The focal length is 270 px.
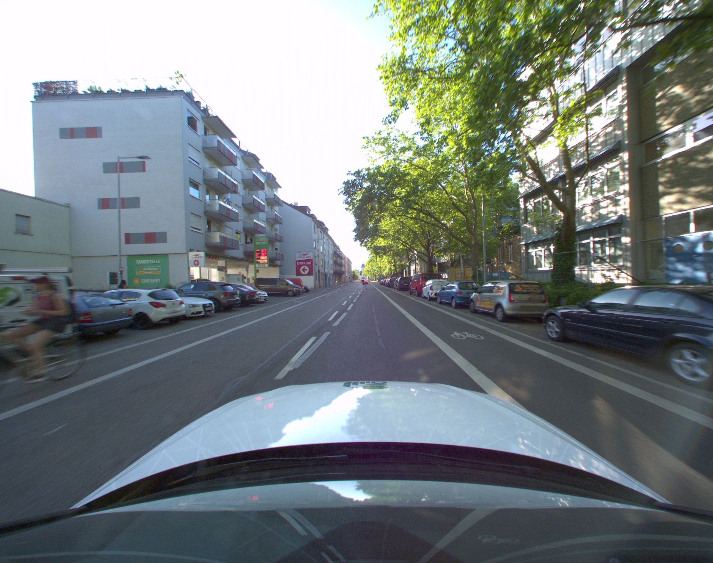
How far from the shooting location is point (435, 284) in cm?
1820

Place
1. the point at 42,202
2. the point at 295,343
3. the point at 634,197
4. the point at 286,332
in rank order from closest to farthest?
1. the point at 295,343
2. the point at 286,332
3. the point at 634,197
4. the point at 42,202

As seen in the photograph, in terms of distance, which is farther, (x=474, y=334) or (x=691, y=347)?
(x=474, y=334)

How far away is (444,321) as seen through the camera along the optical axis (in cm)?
927

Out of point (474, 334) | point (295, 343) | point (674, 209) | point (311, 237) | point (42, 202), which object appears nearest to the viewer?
point (295, 343)

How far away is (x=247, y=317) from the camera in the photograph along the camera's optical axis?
37.4 feet

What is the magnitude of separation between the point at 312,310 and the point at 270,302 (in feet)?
26.4

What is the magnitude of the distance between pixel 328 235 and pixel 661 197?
192 feet

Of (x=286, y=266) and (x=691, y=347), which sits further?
(x=286, y=266)

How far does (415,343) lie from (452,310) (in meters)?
6.53

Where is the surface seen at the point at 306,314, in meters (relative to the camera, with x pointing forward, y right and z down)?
(11.61, -2.38, 1.48)

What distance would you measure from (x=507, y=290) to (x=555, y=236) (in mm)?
6395

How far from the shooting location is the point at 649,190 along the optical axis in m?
12.8

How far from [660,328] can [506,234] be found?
55.7 meters

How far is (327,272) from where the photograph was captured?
6414 centimetres

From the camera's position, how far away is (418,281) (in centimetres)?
2260

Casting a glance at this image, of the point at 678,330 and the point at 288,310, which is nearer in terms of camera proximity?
the point at 678,330

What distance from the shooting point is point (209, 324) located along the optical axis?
10316 millimetres

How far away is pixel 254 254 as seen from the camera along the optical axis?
2896 centimetres

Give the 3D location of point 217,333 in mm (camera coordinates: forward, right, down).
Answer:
(8111, -4361, 1615)

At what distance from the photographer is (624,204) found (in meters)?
13.4

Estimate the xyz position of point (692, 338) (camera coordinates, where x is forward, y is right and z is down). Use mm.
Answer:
(3719, 4615, 811)

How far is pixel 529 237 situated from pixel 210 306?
22498mm
